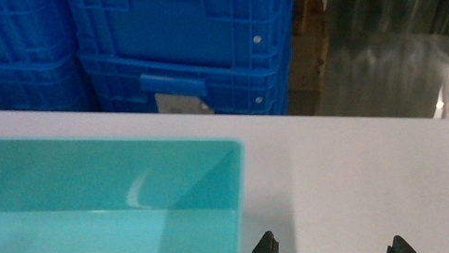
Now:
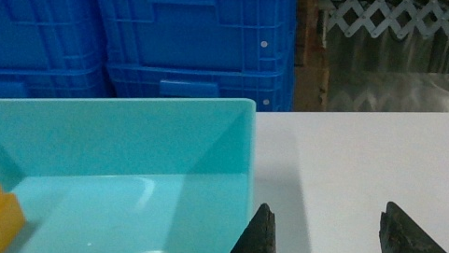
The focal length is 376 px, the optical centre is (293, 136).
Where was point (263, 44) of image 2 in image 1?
[256, 39]
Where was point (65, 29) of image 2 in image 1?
[25, 18]
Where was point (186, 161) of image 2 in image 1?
[167, 199]
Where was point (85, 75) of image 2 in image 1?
[54, 69]
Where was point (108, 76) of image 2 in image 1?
[82, 65]
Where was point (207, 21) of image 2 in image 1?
[191, 12]
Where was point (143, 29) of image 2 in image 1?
[117, 18]
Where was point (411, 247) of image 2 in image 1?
on the gripper
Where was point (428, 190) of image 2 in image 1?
[431, 231]
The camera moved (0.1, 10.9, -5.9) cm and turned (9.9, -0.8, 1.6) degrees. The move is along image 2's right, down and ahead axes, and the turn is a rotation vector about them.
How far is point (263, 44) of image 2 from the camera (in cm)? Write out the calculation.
Match in image 1: (256, 39)
Lens distortion: small
With the camera's turn undone = (256, 39) rotated by (-9.9, 0.8, -1.6) degrees = (261, 107)
Parallax in y = 107 - 44 = 63 px
Pixels from centre = 107 - 136 = -29 px
Depth = (focal length * move down - pixels from centre * move ahead) / parallax = (376 * 10.9 - (-29) * (-5.9)) / 63 = (4098.4 - 171.1) / 63 = 3927.3 / 63 = 62.3 cm
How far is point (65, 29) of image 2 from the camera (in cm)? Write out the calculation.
Match in image 1: (25, 18)
Lens distortion: small
With the camera's turn undone = (25, 18) rotated by (-9.9, 0.8, -1.6) degrees = (40, 94)
Parallax in y = 94 - 29 = 65 px
Pixels from centre = 94 - 136 = -42 px
Depth = (focal length * move down - pixels from centre * move ahead) / parallax = (376 * 10.9 - (-42) * (-5.9)) / 65 = (4098.4 - 247.8) / 65 = 3850.6 / 65 = 59.2 cm
